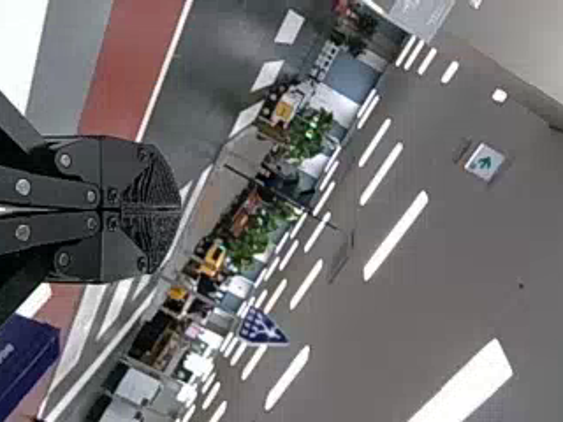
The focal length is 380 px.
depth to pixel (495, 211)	2.7 m
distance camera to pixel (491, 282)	2.4 m
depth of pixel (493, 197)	2.8 m
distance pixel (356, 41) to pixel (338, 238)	9.4 m
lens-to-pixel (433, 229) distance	3.6 m
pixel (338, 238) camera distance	7.2 m
